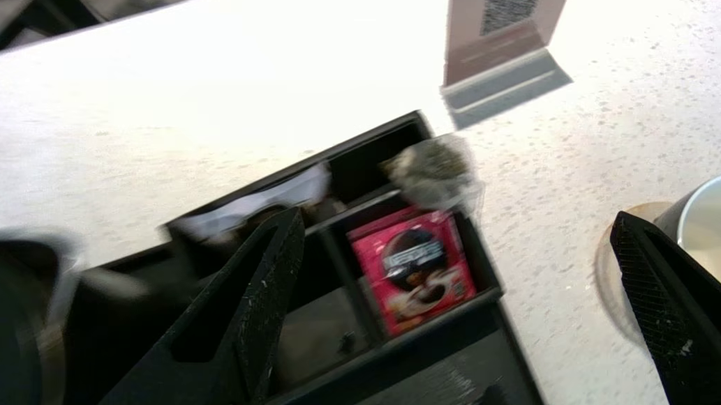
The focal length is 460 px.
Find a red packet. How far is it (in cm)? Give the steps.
Pixel: (410, 254)
Endpoints: (370, 284), (460, 246)
Span in pixels = sqrt((460 - 370)^2 + (284 - 246)^2) = 98 px
True span ≈ 6.3 cm
Distance from the camera = focal length * true span / span in pixels = 460 * 6.3 / 98 = 29.6 cm
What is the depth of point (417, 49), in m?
0.38
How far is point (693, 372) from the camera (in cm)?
8.8
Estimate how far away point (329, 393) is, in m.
0.31
